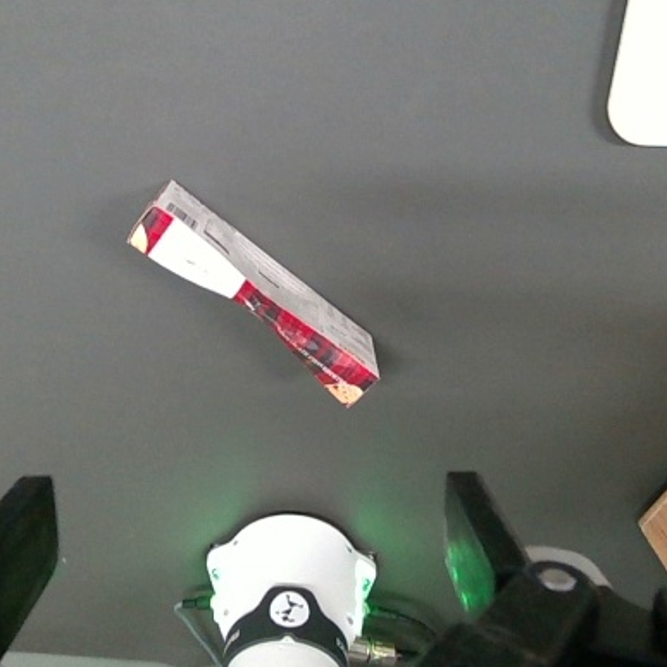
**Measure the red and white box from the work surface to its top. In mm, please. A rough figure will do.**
approximately 88 millimetres

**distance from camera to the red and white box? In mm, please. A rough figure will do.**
approximately 516 millimetres

